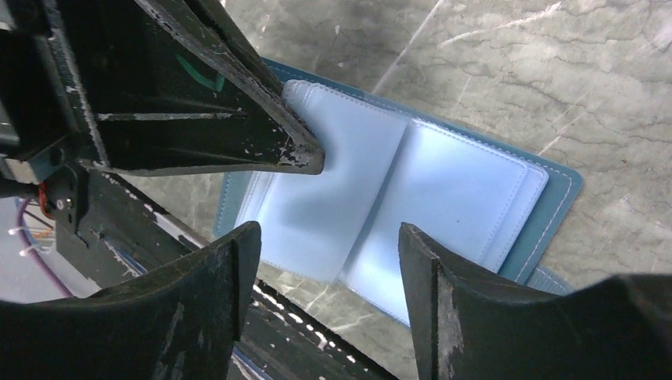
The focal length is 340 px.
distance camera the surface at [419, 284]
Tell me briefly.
Estimated at 0.110 m.
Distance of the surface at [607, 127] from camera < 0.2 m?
yes
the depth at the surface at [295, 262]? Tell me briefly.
Depth: 0.169 m.
